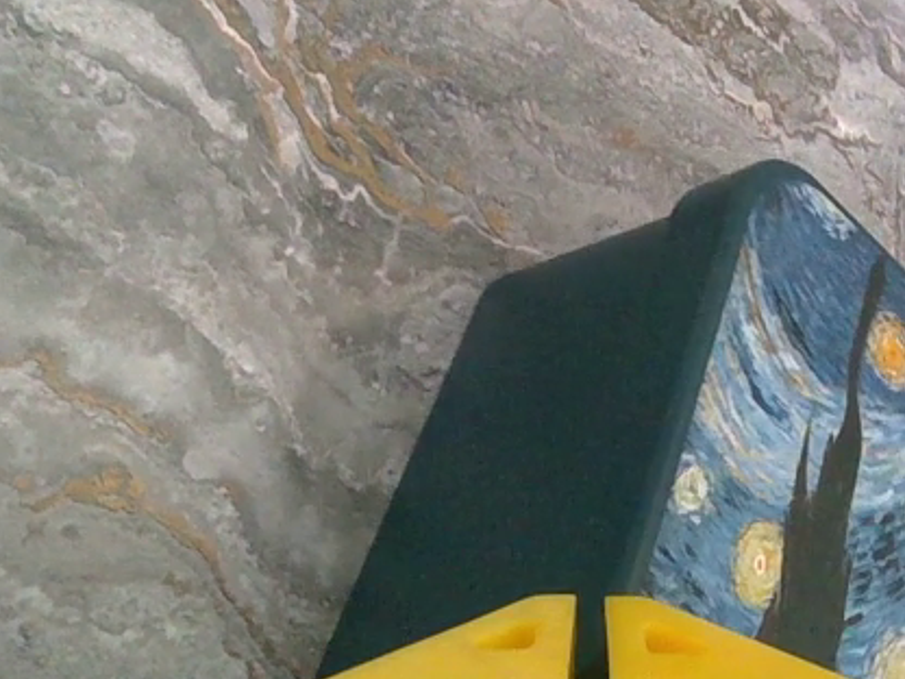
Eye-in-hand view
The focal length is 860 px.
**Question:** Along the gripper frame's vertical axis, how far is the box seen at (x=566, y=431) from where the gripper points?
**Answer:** up 0.4 centimeters

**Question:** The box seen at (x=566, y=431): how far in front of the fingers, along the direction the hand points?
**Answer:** about 3.6 centimeters

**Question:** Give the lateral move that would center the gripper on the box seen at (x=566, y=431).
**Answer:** left 0.3 centimeters

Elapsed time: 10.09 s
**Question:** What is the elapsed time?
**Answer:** 10.09 s

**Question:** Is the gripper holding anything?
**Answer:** It doesn't clearly appear to be holding anything, though its jaws are in front of a dark object.

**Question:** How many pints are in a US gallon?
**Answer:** 8 pints

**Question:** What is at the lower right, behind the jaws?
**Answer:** A dark box-like object with a Starry Night-style picture

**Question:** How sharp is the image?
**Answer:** Slightly soft and grainy

